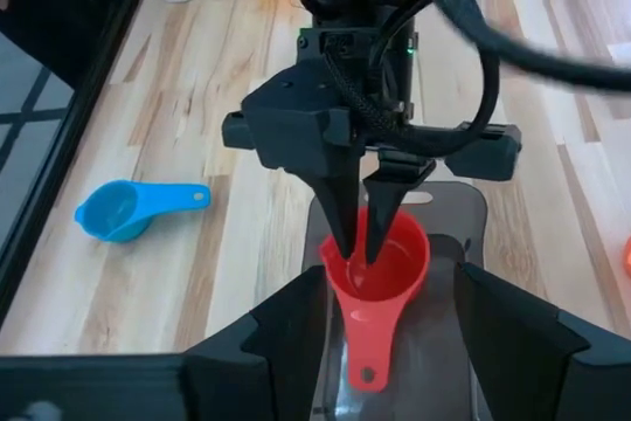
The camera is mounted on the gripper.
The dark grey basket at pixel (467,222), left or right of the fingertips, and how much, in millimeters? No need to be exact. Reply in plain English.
Compared with the fingertips, the dark grey basket at pixel (467,222) sits off to the side by 99 mm to the right.
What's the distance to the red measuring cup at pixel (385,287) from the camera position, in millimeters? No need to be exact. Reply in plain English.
The distance from the camera to the red measuring cup at pixel (385,287) comes out to 325 mm.
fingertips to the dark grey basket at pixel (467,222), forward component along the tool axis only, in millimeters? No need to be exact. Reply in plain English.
Projected onto the approach axis, the distance from the fingertips to the dark grey basket at pixel (467,222) comes to 247 mm.
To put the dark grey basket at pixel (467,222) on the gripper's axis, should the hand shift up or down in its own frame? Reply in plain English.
To aim directly at the dark grey basket at pixel (467,222), the end effector must shift, in its own frame, down.
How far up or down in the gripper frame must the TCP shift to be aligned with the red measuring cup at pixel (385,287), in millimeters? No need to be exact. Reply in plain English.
In the gripper's own frame, the red measuring cup at pixel (385,287)'s up/down displacement from the approach line is 114 mm down.
